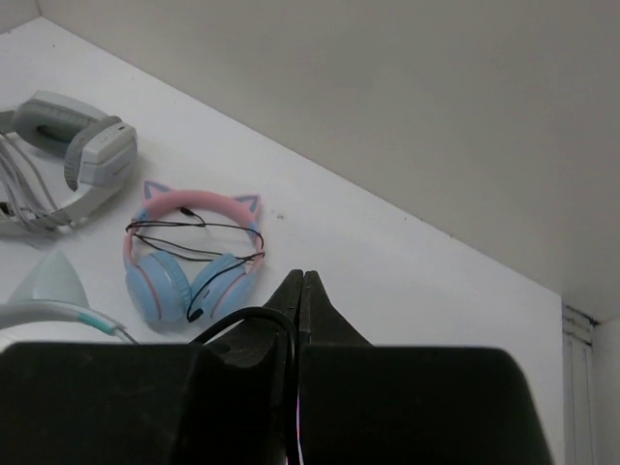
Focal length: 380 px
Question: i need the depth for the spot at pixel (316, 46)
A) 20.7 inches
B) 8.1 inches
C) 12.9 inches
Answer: A

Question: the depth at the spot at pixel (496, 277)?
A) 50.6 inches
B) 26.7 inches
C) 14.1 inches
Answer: B

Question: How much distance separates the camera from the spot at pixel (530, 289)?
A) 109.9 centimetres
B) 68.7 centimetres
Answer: B

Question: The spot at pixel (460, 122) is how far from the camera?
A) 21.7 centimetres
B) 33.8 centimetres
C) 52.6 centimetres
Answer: C

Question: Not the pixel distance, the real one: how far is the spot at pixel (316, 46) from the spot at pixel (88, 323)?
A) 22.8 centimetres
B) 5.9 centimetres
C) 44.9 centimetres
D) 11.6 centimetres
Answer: C

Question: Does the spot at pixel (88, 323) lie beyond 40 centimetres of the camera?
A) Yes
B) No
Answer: B

